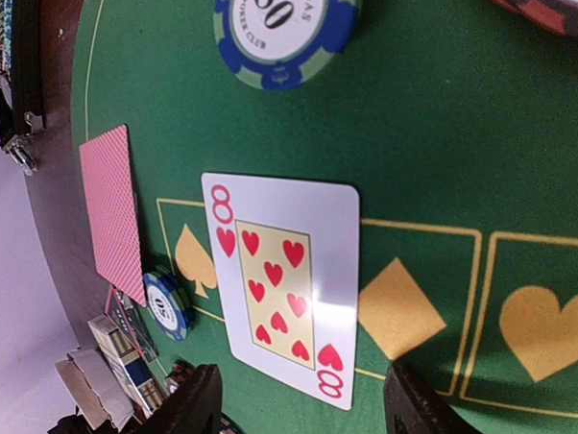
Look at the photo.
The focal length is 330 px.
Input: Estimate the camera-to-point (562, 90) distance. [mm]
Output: Roughly 46 mm
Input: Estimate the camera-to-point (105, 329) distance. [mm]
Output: Roughly 246 mm
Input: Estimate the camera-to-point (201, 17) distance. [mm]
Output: Roughly 97 mm
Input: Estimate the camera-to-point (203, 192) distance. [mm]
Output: Roughly 122 mm
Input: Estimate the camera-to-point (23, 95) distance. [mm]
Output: Roughly 239 mm
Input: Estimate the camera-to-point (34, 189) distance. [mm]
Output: Roughly 394 mm
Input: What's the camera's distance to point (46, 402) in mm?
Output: Roughly 525 mm
